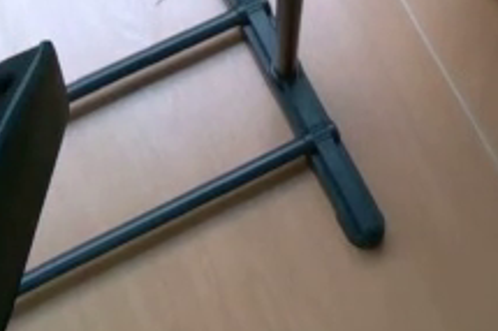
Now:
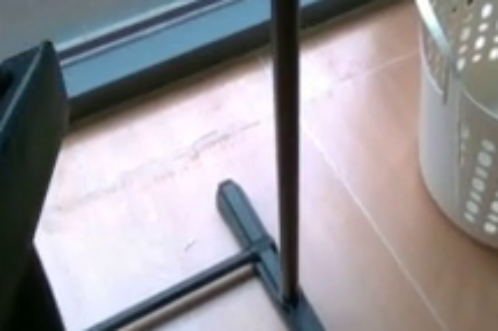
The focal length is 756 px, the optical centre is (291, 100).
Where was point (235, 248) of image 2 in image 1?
[219, 7]
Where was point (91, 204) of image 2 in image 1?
out of view
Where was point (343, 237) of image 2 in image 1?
[356, 1]
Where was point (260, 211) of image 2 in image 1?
out of view
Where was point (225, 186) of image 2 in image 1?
out of view
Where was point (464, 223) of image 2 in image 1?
out of view
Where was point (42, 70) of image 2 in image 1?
on the gripper
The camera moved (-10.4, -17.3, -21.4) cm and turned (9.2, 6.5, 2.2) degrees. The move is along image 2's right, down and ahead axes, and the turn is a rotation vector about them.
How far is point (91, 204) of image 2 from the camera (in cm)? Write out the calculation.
In image 1: out of view, so can't triangulate
Estimated depth ≈ 105.6 cm
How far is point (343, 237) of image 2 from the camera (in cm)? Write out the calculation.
In image 1: (356, 1)
Lens distortion: small
Without the rotation = (356, 1) rotated by (-9.2, -6.5, -2.2) degrees = (268, 122)
Disparity in y = 122 - 237 = -115 px
Pixels from centre = 122 - 100 = 22 px
Depth = (focal length × move down - pixels from centre × move ahead) / disparity = (756 × (-17.3) - 22 × (-21.4)) / (-115) = (-13078.8 - (-470.8)) / (-115) = -12608 / (-115) = 109.6 cm
